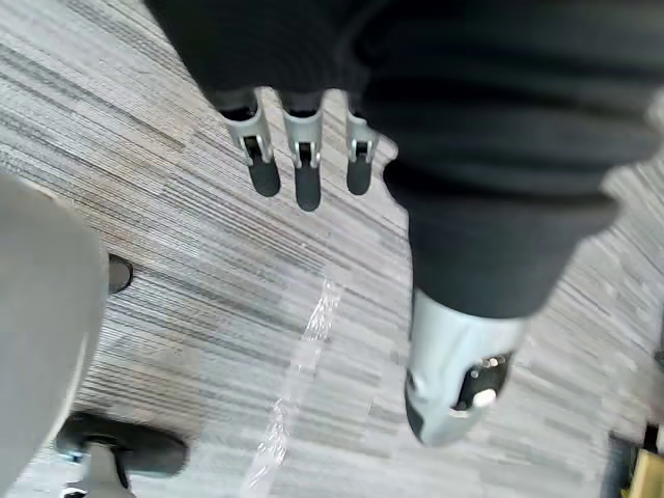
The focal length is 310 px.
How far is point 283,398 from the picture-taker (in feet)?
1.990

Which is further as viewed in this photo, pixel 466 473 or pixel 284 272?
pixel 466 473

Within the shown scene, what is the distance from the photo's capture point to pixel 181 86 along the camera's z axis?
51.6 cm

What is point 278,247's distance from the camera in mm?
592

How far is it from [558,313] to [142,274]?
1.131 meters

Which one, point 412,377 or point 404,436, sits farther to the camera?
point 404,436

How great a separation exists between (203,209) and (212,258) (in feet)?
0.280

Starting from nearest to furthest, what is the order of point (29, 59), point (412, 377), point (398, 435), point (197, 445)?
point (412, 377) < point (29, 59) < point (197, 445) < point (398, 435)

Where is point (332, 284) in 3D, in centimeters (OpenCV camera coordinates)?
(-1.8, 5.5, 63.9)

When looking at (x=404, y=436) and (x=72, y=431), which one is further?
(x=404, y=436)

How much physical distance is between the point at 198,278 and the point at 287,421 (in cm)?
32.4

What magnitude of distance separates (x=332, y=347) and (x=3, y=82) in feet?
2.134

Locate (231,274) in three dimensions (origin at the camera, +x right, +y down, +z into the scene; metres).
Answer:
(-0.193, 0.030, 0.558)

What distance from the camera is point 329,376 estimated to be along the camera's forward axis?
0.646 meters

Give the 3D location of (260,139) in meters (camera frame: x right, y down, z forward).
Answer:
(-0.036, -0.053, 0.143)

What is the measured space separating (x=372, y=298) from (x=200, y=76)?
64.4cm

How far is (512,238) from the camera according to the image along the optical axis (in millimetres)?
52

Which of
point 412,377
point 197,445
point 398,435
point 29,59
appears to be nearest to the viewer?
point 412,377

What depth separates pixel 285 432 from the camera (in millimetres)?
611

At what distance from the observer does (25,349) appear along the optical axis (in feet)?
0.435

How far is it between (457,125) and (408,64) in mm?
11

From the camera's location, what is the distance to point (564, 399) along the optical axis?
1030mm

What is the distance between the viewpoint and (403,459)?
0.735 metres
